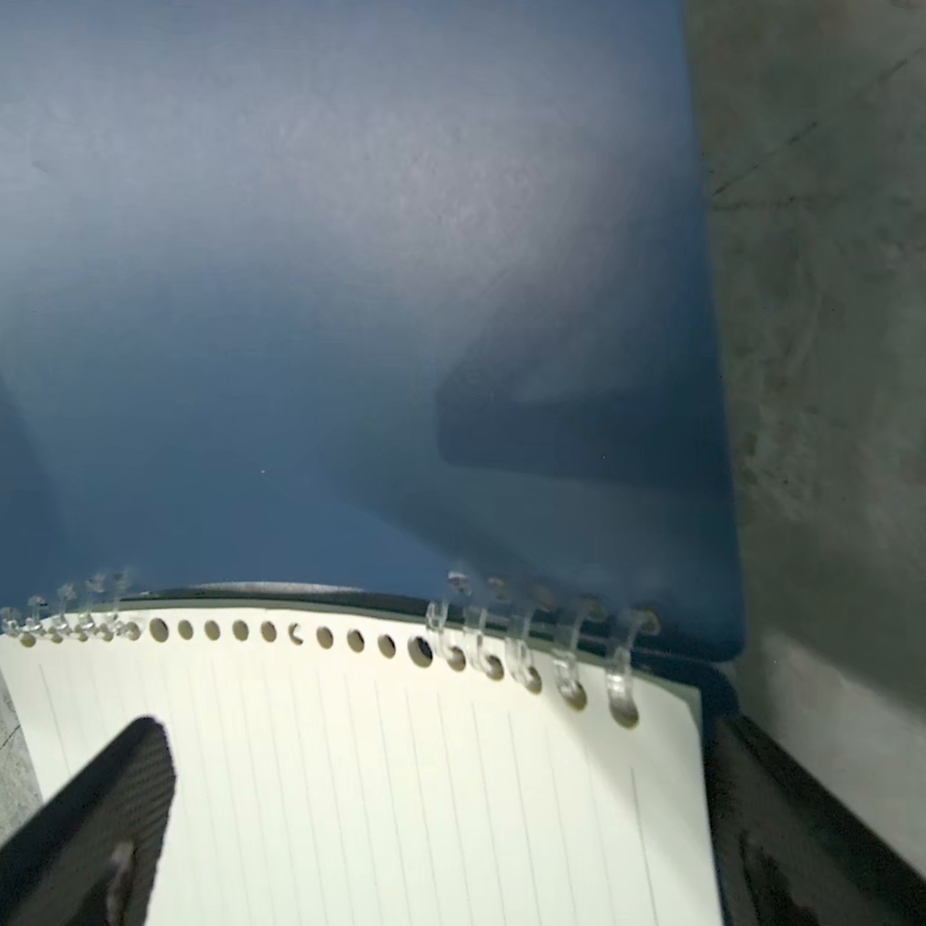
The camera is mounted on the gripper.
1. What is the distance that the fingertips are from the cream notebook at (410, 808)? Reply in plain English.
From the fingertips, the distance to the cream notebook at (410, 808) comes to 60 millimeters.
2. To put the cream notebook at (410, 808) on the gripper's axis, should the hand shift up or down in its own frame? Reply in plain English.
For pointing at the cream notebook at (410, 808), the required vertical shift in the gripper frame is down.
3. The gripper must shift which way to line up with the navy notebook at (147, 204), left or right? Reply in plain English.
In the photo, the navy notebook at (147, 204) is found to the left of the gripper.
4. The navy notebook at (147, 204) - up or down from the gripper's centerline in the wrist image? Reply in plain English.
From the wrist cam's viewpoint, getting the tool on the navy notebook at (147, 204) means going up.
